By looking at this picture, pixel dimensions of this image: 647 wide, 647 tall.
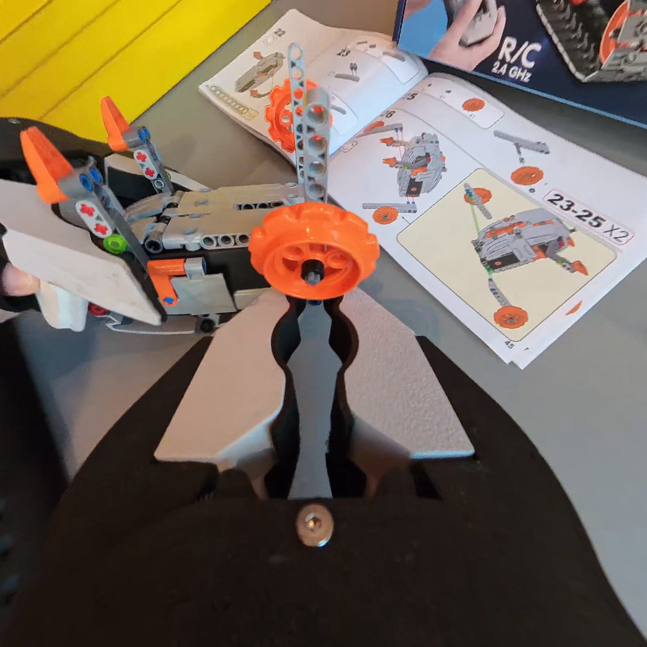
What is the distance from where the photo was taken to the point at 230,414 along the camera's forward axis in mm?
74

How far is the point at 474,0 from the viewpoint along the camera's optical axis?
17.4 cm

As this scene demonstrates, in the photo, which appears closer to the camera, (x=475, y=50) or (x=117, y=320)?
(x=117, y=320)

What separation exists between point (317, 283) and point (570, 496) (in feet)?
0.47

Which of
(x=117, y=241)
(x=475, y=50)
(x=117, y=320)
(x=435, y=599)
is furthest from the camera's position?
(x=475, y=50)

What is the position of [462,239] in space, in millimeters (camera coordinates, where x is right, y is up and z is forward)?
(82, 51, 187)

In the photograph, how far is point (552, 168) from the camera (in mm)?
185

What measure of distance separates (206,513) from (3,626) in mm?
222

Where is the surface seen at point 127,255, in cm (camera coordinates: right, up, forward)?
(-8.5, 3.0, 13.6)

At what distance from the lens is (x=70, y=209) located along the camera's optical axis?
0.14 meters

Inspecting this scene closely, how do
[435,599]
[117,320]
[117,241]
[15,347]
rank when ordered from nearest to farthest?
[435,599] < [117,241] < [117,320] < [15,347]

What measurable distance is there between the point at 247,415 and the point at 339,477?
0.12 metres

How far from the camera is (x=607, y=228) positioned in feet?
0.55

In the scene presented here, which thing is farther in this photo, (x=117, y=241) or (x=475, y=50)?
(x=475, y=50)

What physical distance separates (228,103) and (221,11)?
10.9 centimetres

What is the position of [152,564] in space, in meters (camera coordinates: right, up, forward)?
(-0.025, -0.034, 0.048)

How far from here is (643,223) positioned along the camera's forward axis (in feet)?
0.54

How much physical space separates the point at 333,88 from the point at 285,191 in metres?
0.13

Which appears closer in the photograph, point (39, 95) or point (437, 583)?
point (437, 583)

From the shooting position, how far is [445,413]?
0.243 feet

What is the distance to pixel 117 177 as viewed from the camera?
0.18 meters

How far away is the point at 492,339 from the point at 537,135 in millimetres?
135

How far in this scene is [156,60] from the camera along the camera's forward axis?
288mm
